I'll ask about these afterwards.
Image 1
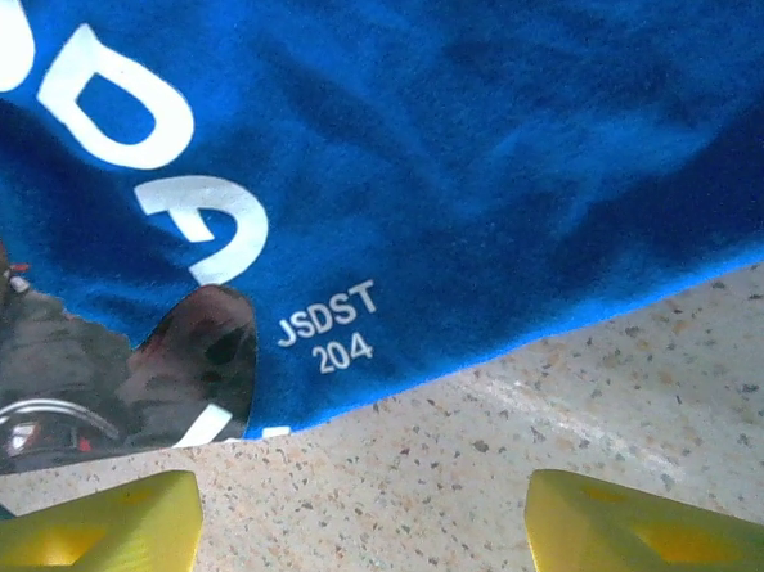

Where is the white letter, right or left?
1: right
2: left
2
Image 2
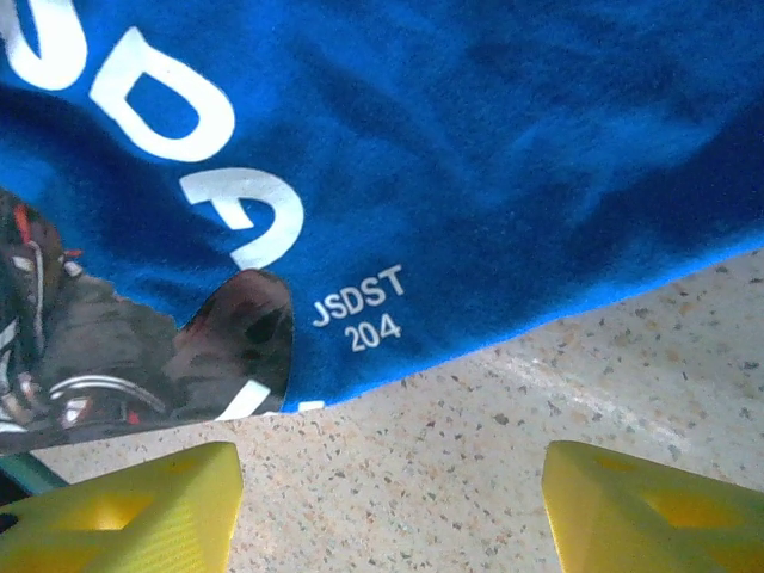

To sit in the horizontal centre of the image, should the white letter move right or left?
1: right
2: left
1
